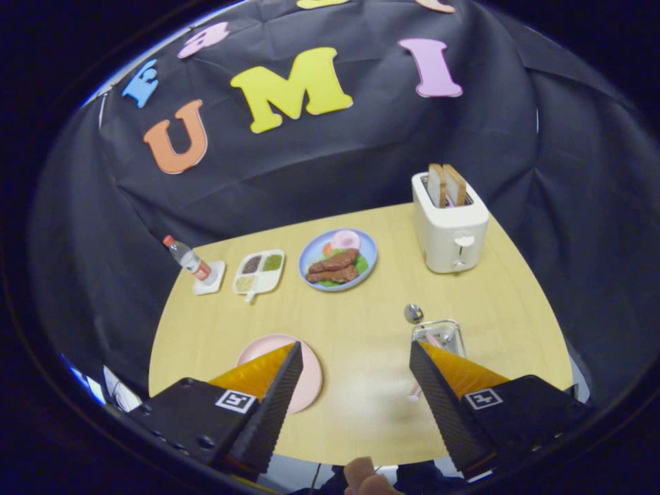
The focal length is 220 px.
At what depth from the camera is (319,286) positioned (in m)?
0.506

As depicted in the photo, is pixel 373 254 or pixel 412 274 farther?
pixel 373 254

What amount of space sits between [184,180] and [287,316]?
2.429ft

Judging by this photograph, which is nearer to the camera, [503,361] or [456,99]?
[503,361]

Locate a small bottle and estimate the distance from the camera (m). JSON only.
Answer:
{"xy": [188, 260], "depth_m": 0.546}

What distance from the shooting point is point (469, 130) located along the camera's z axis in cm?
54.4

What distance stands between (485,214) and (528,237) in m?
0.752

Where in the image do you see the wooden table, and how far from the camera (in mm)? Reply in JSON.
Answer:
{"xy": [361, 323], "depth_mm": 419}

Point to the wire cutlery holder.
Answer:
(441, 335)

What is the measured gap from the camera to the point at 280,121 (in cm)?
59.3

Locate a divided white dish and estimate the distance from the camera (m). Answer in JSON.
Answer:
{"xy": [258, 273], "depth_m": 0.591}

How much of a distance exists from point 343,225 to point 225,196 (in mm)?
494

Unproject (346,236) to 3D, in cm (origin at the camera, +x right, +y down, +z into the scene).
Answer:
(4.3, -3.3, 59.6)

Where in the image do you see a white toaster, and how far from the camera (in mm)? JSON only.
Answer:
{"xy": [451, 227], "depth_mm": 341}

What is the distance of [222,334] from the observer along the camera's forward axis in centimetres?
48.3

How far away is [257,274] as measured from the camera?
1.927ft

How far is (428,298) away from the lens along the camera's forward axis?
0.411m

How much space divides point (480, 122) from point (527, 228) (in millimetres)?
607

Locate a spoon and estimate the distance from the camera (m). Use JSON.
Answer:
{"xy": [413, 313], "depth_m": 0.391}

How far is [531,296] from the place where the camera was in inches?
12.35

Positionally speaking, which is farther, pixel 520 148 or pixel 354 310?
pixel 520 148

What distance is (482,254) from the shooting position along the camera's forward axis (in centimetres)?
43.6

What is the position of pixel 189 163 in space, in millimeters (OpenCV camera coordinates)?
(-563, -368, 671)
